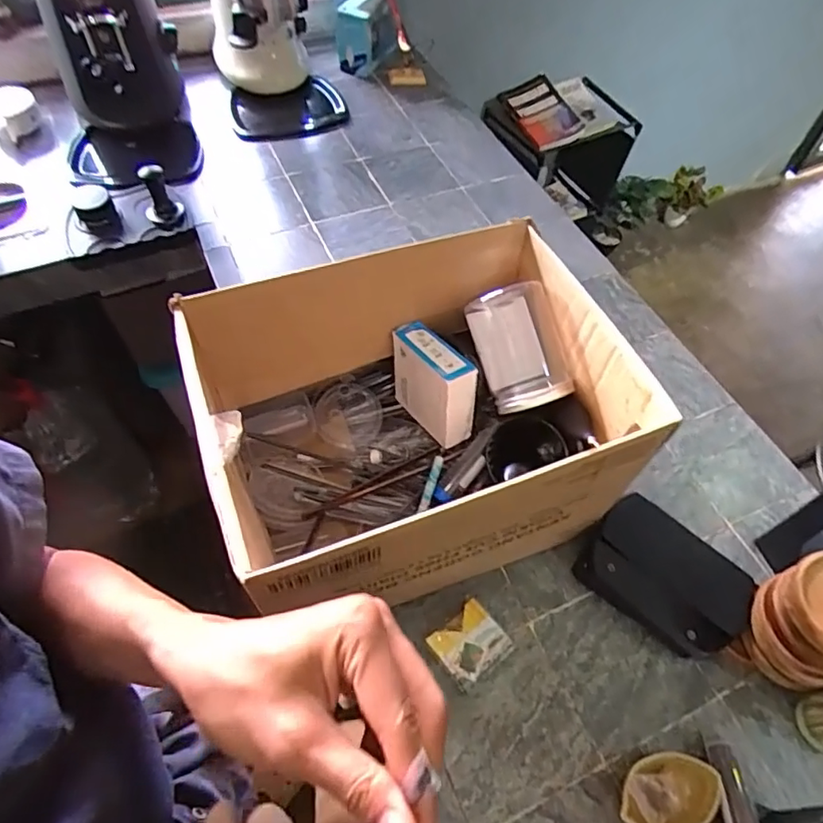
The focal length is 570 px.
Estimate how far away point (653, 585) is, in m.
0.619
